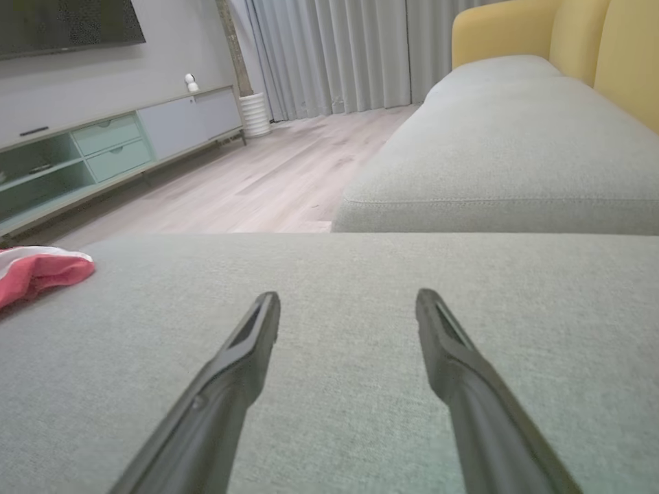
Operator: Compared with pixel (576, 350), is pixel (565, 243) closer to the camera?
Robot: No
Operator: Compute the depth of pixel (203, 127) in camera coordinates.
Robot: About 271.7 centimetres
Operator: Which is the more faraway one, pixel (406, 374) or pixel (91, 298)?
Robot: Pixel (91, 298)
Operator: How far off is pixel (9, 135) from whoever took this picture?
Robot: About 189.3 centimetres
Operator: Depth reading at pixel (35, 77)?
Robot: About 200.9 centimetres
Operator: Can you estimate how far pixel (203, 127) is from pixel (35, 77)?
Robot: About 101.4 centimetres
